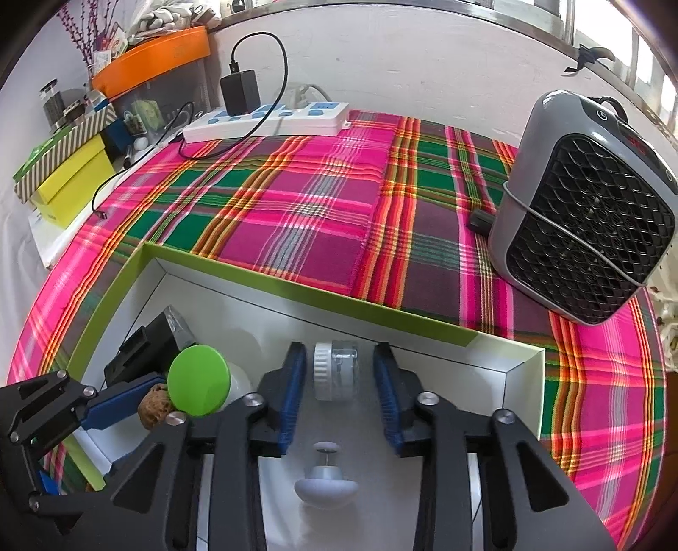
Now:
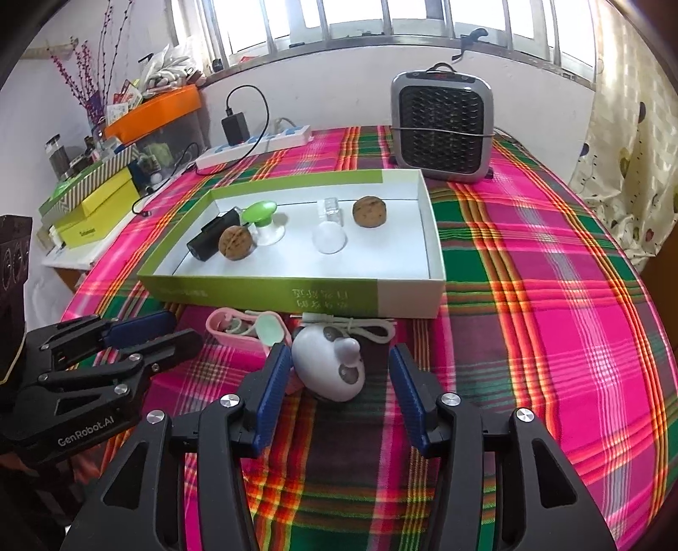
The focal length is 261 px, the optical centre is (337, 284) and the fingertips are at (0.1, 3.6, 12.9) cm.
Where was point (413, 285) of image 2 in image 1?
out of view
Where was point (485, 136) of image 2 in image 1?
[641, 285]
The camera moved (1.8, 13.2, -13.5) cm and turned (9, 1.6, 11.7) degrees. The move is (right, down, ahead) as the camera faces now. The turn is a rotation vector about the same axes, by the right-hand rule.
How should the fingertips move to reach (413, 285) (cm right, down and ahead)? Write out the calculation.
Same point in image 1: out of view, so can't triangulate
Estimated depth ≈ 13.4 cm
Right of the camera = (x - centre x) × depth / focal length = (413 - 337) × 13.4 / 261 = 3.9 cm
Down from the camera = (y - centre y) × depth / focal length = (285 - 284) × 13.4 / 261 = 0.1 cm
From the fingertips = (right, down, depth) - fingertips = (3.9, 0.1, 13.4) - (0.1, 3.6, 12.9) = (3.8, -3.5, 0.5) cm
Is that point where the fingertips would close? no
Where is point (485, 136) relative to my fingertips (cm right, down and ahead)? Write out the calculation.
Same point in image 1: (641, 285)
Lens distortion: too large to triangulate
Estimated depth ≈ 21.0 cm
Right of the camera ≈ 15.7 cm
Down from the camera ≈ -15.6 cm
From the fingertips = (right, down, depth) - fingertips = (15.7, -15.6, 21.0) - (0.1, 3.6, 12.9) = (15.6, -19.2, 8.1) cm
Is that point where the fingertips would close? no
